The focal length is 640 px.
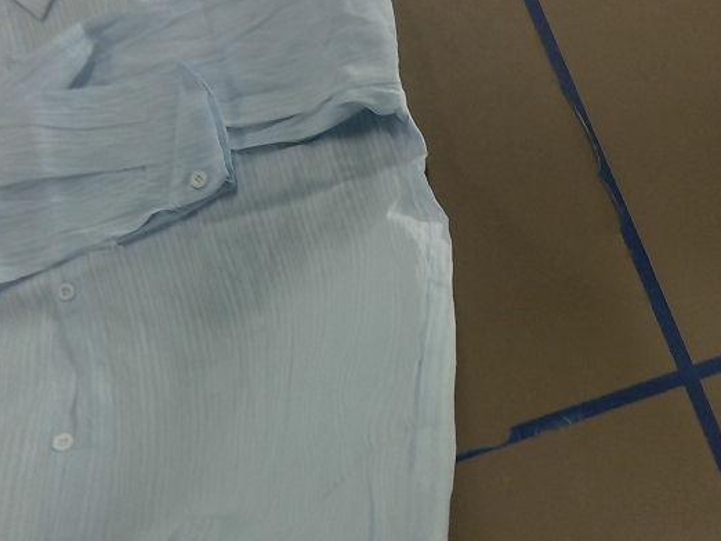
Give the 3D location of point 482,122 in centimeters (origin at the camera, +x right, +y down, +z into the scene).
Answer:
(8.6, -10.4, 44.2)

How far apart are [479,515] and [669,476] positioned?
0.390 ft

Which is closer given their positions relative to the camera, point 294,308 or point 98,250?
point 294,308

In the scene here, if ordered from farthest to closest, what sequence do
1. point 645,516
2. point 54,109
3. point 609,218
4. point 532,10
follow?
1. point 54,109
2. point 532,10
3. point 609,218
4. point 645,516

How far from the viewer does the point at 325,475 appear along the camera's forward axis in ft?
1.340

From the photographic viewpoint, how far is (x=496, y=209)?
430 mm

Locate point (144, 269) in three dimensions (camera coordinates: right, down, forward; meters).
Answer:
(-0.153, -0.001, 0.461)

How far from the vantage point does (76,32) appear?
497 mm

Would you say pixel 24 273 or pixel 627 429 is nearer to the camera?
pixel 627 429

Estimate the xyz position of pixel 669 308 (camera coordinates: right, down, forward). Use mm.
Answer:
(199, 25, 402)

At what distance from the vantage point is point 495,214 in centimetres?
43.0

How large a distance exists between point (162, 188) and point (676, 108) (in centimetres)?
36.4

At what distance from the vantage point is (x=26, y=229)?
18.96 inches

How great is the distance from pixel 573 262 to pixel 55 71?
40.8 cm

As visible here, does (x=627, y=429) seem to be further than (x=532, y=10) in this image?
No

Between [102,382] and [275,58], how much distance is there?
0.261 metres

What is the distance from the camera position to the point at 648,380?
1.305ft

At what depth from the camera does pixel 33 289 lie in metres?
0.473

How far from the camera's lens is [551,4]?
1.465 feet

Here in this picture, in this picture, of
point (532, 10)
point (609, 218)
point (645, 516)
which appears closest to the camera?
point (645, 516)

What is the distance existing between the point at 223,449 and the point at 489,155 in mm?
267

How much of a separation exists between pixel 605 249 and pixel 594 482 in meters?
0.149

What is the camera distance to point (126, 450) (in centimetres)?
44.0
